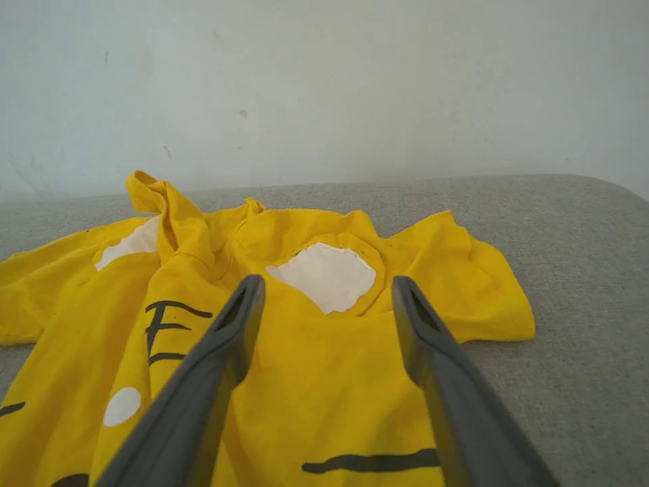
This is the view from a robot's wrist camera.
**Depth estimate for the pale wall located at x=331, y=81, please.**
roughly 15 inches

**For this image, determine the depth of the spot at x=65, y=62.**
roughly 16 inches

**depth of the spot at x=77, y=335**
roughly 7 inches

